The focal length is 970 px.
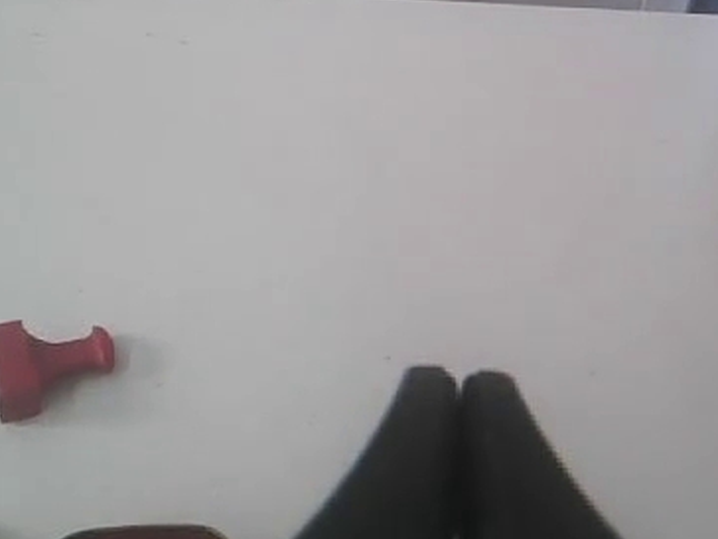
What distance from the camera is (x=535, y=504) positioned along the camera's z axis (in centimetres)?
8.2

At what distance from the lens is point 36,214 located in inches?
22.76

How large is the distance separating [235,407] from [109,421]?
2.27 inches

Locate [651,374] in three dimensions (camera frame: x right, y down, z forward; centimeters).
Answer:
(14.8, 5.3, 48.7)

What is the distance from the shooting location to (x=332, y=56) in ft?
2.233

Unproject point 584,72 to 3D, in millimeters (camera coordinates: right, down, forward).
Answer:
(158, -138, 661)

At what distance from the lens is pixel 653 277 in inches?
20.86

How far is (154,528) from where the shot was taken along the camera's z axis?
42.2 cm

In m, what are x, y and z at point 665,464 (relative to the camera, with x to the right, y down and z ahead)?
(0.143, 0.091, 0.451)

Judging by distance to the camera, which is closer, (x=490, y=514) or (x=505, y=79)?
(x=490, y=514)

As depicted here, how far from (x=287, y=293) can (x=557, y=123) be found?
0.220 meters

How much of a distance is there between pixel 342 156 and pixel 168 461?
0.731 ft

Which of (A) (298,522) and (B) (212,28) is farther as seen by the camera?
(B) (212,28)

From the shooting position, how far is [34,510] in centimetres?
45.3

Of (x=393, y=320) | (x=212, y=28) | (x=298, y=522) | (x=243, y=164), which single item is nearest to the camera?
(x=298, y=522)

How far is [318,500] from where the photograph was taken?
0.449 meters

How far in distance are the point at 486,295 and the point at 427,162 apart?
0.369 ft

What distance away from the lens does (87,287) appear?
0.539 m

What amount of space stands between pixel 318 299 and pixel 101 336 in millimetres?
109

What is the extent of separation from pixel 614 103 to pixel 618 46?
70 mm

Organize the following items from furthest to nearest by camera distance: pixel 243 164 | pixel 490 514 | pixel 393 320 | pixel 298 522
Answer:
1. pixel 243 164
2. pixel 393 320
3. pixel 298 522
4. pixel 490 514

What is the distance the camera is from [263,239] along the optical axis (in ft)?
1.834

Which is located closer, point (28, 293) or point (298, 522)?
point (298, 522)
